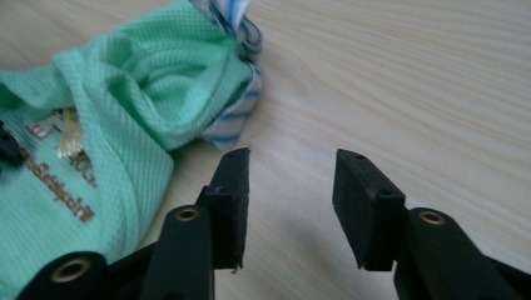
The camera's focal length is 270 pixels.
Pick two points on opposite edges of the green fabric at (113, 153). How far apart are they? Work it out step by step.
Physical size ≈ 10.2 cm
Edge pixels: (72, 49), (144, 232)
Size in pixels = √((144 − 72)² + (232 − 49)²) = 197 px
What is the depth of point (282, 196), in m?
0.145
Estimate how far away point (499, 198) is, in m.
0.134
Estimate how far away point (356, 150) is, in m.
0.155
